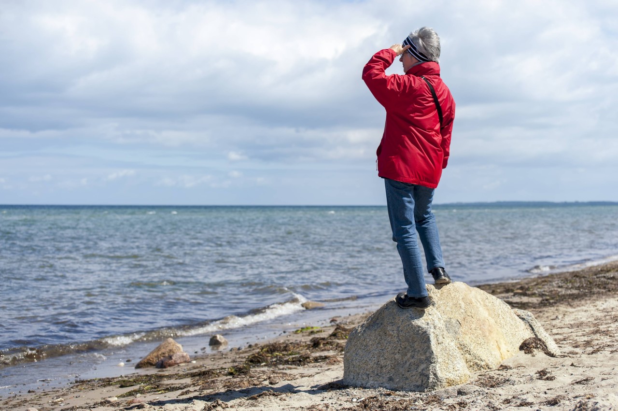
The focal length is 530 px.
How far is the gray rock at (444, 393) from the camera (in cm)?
427.7
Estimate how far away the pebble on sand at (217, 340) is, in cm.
906.2
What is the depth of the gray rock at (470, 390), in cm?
425.0
